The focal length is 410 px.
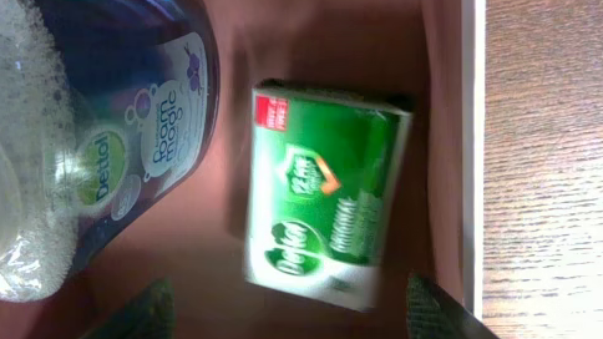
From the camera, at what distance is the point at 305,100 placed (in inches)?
5.40

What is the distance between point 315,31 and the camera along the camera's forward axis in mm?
161

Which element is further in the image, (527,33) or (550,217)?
(550,217)

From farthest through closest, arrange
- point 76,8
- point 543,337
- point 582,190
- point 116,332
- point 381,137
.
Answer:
point 543,337
point 582,190
point 381,137
point 76,8
point 116,332

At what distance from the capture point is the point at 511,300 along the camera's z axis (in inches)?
7.47

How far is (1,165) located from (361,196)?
105mm

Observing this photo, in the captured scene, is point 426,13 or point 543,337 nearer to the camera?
point 426,13

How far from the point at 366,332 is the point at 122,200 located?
0.467 feet

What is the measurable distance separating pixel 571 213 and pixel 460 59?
0.429 ft

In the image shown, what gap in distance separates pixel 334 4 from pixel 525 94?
8.1cm

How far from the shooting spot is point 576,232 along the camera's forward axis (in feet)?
0.568

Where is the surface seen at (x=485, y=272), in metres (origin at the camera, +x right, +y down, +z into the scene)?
(0.082, 0.046, 0.187)

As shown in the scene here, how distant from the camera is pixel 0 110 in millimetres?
77

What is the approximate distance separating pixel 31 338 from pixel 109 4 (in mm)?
170

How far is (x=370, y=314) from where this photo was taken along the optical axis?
0.660 ft

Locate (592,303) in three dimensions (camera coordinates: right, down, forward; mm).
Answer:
(126, 58, 183)

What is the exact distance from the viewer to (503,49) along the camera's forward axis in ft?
0.501

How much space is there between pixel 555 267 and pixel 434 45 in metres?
0.110

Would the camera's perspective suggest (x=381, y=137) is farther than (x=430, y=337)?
Yes

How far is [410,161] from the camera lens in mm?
172

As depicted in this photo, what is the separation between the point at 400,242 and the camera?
186mm

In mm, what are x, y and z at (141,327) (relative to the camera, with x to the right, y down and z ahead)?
(-30, 29, 74)

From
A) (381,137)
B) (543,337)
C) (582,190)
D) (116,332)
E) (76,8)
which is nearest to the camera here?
(116,332)
